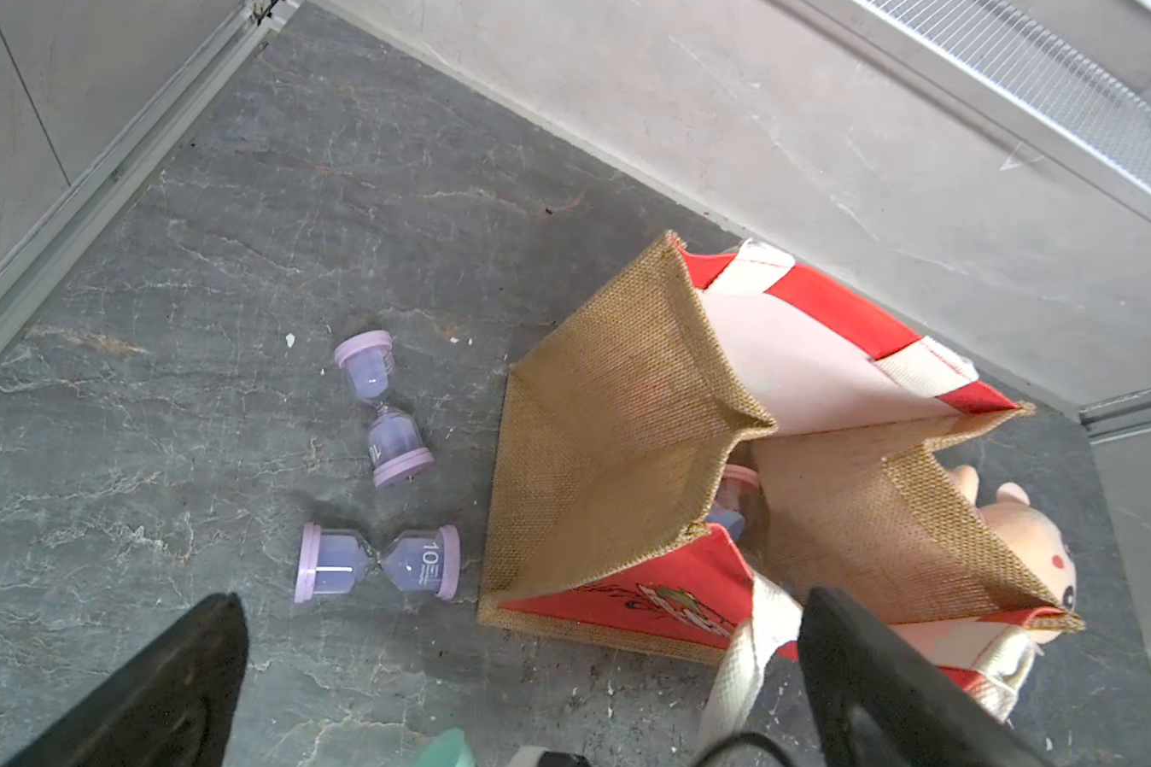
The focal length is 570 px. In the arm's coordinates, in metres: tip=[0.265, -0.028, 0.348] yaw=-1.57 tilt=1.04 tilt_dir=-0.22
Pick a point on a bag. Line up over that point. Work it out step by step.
Bag: pixel (624, 429)
Going straight down, the gripper lands at: (337, 656)
Offset right in the image ~ 0.141 m
Offset up in the image ~ 0.113 m
Image right, in the arm's axes = (cos(yaw), sin(yaw)) = (cos(-1.57), sin(-1.57)) = (0.001, -1.000)
Image up, in the arm's axes = (-sin(yaw), cos(yaw)) = (1.000, 0.001)
Move = offset right * image right + offset up * image up = 0.141 * (0.001, -1.000) + 0.113 * (1.000, 0.001) = (0.113, -0.141) m
Goal = tip + move = (0.265, -0.028) + (0.113, -0.141) = (0.378, -0.169) m
Length of the move = sqrt(0.113**2 + (-0.141)**2) = 0.181 m
Lined up to begin with (within 0.02 m)? 0.181 >= 0.02, so no
